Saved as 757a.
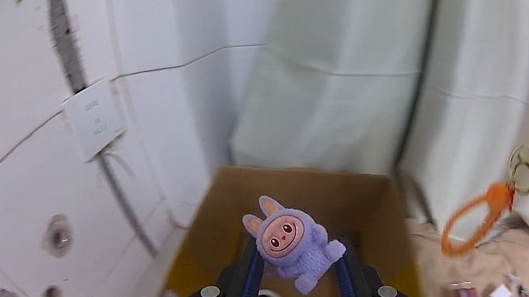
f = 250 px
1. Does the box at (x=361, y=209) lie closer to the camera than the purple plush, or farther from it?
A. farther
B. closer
A. farther
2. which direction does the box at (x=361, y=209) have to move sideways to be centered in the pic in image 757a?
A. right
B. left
B. left
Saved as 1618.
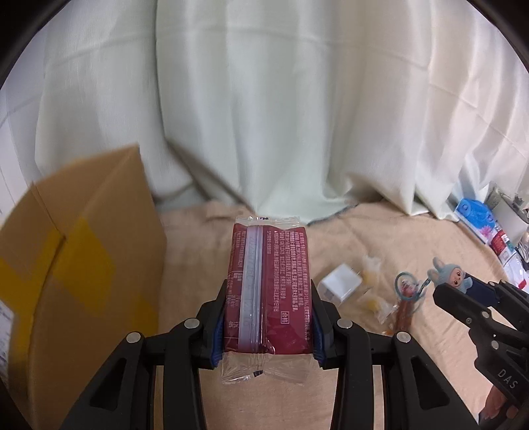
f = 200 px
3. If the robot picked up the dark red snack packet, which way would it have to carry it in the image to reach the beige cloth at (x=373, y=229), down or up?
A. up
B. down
A. up
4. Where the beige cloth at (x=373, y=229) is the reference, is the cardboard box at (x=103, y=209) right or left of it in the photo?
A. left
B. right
A. left
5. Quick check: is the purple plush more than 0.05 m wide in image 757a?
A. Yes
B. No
B. No
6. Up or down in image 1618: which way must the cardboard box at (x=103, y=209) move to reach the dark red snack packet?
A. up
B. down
B. down
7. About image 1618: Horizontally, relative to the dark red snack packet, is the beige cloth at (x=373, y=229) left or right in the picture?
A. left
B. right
B. right
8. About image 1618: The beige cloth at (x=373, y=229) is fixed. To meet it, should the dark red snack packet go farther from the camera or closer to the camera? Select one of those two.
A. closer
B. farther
B. farther
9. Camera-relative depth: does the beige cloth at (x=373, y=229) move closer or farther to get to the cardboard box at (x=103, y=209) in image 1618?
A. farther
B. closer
B. closer
